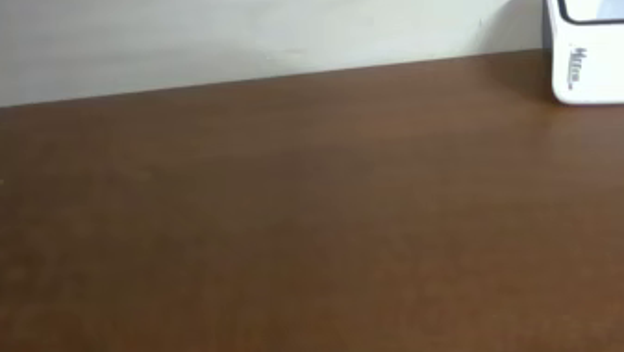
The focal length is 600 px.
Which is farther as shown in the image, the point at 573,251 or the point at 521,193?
the point at 521,193

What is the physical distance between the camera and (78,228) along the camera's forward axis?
0.447 meters

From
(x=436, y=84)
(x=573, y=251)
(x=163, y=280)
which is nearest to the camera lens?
(x=573, y=251)

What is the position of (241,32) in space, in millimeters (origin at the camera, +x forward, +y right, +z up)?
(605, -68, 142)

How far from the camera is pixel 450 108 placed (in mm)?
522

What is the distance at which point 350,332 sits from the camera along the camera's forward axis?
32.4 cm

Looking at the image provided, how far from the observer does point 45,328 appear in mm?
363

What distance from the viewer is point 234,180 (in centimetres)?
47.1

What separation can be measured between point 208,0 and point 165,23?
4.9cm

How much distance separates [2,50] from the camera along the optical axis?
62.4cm

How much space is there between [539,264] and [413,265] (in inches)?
2.95

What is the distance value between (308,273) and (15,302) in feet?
0.593

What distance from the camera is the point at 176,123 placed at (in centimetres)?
56.8

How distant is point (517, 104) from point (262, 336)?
0.309m

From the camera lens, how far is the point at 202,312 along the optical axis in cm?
35.6

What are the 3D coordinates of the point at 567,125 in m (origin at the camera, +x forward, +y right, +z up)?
(0.471, 0.208, 0.042)

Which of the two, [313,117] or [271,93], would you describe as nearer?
[313,117]

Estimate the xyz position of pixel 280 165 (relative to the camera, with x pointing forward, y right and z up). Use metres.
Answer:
(0.480, -0.023, 0.008)

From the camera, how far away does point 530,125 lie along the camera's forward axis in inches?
18.84

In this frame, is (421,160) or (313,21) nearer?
(421,160)

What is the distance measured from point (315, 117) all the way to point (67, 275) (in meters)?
0.239

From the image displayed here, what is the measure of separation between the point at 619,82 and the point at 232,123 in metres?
0.335

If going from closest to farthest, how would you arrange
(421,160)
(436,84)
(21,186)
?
(421,160) < (21,186) < (436,84)
